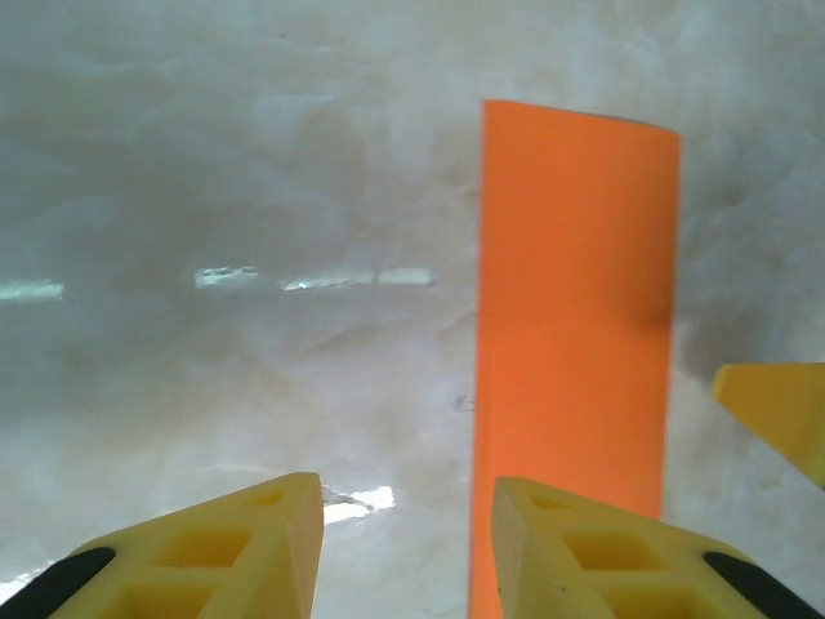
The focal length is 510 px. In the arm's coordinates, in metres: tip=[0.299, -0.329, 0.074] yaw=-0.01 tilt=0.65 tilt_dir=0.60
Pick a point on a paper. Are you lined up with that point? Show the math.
Paper: pixel (574, 335)
Where the gripper would land, going straight down: (301, 418)
Gap right in the picture: about 0.104 m
Gap up in the picture: about 0.017 m
Picture right, in the arm's axes = (cos(yaw), sin(yaw)) = (cos(-0.01), sin(-0.01)) = (1.000, -0.010)
Picture up, in the arm's axes = (-sin(yaw), cos(yaw)) = (0.010, 1.000)
Move = gap right * picture right + gap up * picture up = 0.104 * (1.000, -0.010) + 0.017 * (0.010, 1.000) = (0.104, 0.016) m
New position = tip + move = (0.299, -0.329) + (0.104, 0.016) = (0.403, -0.313) m
Distance to move = sqrt(0.104^2 + 0.016^2) = 0.105 m
Lined up (within 0.02 m)? 0.105 >= 0.02, so no
